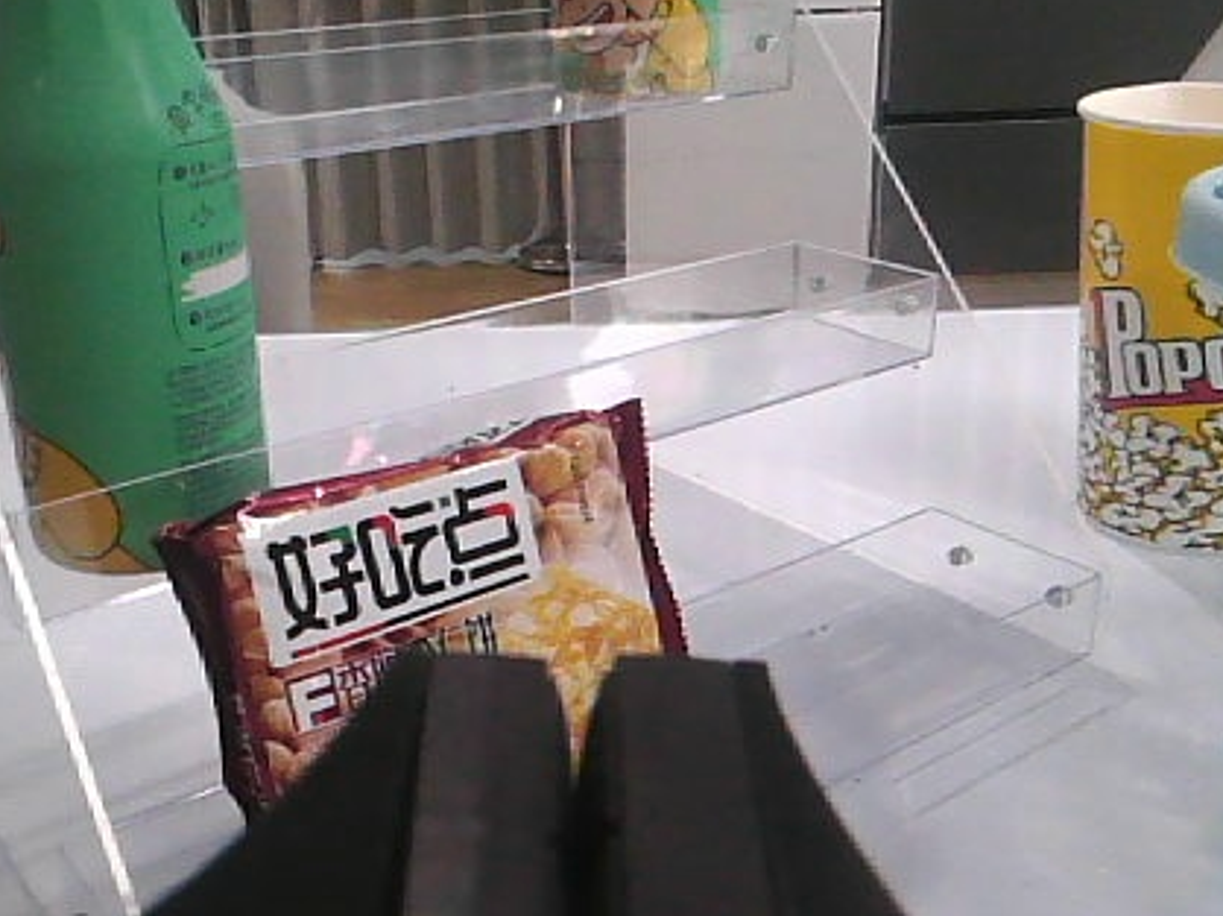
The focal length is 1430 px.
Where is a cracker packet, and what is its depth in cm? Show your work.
Position in the image: (504, 542)
Edges: (208, 679), (657, 559)
Size in the image = sqrt((657 - 208)^2 + (679 - 559)^2) = 465 px
Actual size: about 13.0 cm
Distance = focal length * actual size / size in the image = 1430 * 13.0 / 465 = 40.0 cm
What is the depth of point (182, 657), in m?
0.538
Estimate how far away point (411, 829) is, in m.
0.089
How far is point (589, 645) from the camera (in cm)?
39.5
